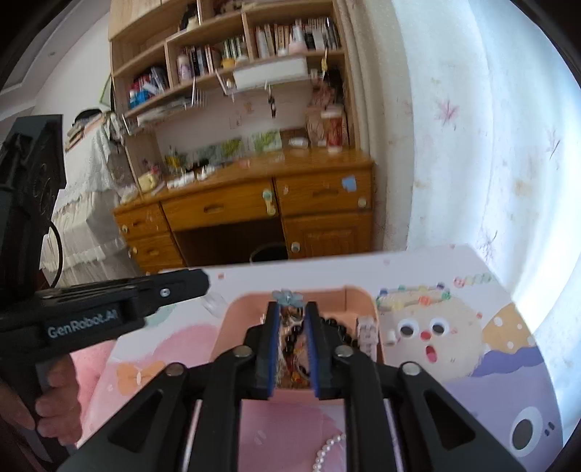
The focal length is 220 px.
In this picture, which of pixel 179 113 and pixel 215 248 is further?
pixel 215 248

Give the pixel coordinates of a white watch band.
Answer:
(366, 332)

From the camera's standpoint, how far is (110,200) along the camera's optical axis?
2.940ft

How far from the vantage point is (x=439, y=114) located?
0.286m

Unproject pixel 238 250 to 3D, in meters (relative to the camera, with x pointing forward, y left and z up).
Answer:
(1.394, 0.339, -0.005)

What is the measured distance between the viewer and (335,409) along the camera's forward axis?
0.596 ft

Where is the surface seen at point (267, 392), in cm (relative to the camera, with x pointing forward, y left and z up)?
(6.4, 0.8, -4.8)

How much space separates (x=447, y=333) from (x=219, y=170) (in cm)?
98.0

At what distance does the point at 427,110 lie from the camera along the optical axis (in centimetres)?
29.4

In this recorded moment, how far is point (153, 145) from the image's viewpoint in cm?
109.0

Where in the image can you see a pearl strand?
[325,447]

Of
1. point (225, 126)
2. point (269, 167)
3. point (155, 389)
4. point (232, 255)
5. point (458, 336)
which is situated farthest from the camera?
point (232, 255)

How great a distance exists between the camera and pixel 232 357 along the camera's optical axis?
0.239ft

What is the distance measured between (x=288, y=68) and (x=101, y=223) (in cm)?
117.2

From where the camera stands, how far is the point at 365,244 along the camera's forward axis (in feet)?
2.789

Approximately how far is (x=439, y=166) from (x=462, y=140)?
7.7 cm

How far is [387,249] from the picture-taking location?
2.270 ft

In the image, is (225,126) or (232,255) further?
(232,255)

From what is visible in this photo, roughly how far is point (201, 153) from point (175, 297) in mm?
1327
